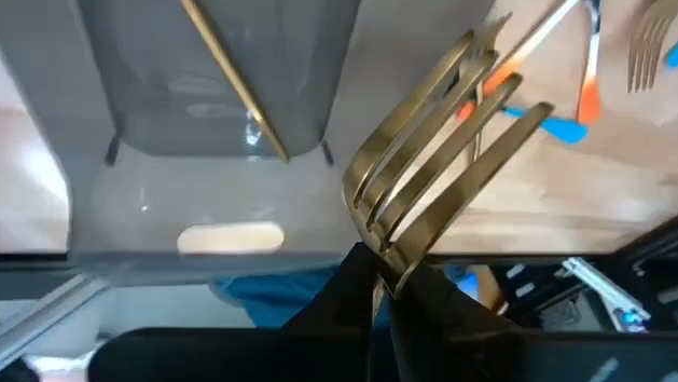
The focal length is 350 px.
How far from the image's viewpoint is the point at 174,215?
271 mm

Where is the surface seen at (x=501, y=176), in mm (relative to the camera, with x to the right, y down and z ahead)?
(154, -14, 326)

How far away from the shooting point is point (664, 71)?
260 millimetres

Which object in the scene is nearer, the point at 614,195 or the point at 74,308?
the point at 74,308

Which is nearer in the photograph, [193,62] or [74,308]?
[193,62]

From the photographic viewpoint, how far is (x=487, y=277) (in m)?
0.918

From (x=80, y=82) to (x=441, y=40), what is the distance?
192 mm

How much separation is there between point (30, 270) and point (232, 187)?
17.0cm

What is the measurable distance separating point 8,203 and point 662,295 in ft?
3.592

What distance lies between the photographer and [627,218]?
19.34 inches

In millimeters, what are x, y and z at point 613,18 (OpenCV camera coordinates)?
(169, -105, 211)

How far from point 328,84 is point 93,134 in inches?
5.42

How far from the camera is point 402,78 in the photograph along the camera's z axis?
213 mm

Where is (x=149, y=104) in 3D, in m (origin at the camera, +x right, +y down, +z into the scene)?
(-0.104, -0.048, 0.193)

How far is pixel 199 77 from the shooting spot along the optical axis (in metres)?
0.187

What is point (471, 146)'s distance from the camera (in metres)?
0.281

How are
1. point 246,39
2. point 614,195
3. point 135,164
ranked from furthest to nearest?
point 614,195 > point 135,164 > point 246,39

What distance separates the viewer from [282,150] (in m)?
0.241

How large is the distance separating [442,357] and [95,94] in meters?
0.206

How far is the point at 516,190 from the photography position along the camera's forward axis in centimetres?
35.4

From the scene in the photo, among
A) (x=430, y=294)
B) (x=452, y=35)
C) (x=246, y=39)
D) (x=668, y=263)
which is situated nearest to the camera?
(x=430, y=294)

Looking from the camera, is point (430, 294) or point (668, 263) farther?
point (668, 263)

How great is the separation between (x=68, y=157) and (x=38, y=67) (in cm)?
6.1
